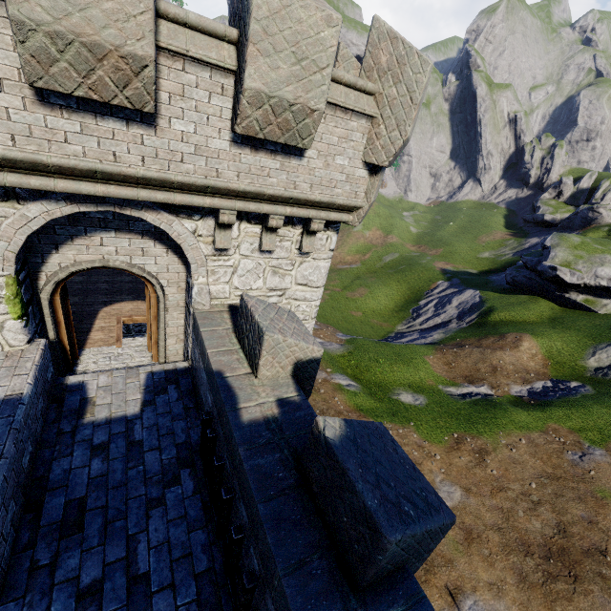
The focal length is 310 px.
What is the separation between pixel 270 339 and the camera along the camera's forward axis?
15.9 ft

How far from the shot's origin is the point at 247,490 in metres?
3.75

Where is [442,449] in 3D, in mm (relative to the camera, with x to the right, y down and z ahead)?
(8864, 9296, 19766)

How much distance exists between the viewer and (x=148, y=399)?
6.45 m

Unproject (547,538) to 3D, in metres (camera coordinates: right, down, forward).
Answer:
(11.96, 11.53, 15.09)

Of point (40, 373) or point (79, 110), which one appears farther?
point (40, 373)

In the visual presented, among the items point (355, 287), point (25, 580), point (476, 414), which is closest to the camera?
point (25, 580)

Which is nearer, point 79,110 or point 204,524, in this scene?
point 79,110

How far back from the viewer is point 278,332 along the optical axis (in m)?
4.97

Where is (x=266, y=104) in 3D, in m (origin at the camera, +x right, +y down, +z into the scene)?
(-0.59, -3.05, 4.64)

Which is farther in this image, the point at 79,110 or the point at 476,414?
the point at 476,414

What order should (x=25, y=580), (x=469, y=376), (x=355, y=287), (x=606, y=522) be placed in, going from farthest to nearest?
(x=355, y=287) → (x=469, y=376) → (x=606, y=522) → (x=25, y=580)

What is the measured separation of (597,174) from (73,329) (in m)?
90.6

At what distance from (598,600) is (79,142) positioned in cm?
2311

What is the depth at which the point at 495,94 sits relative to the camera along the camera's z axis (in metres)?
76.1

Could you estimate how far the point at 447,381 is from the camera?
27172mm

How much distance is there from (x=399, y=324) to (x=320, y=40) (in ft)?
139

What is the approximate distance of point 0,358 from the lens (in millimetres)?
5277

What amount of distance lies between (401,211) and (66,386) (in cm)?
8123

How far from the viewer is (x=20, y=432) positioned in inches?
173

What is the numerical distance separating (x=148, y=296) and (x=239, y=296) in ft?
7.55

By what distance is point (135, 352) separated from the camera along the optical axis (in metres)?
8.20

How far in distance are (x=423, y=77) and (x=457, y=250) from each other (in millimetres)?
62270
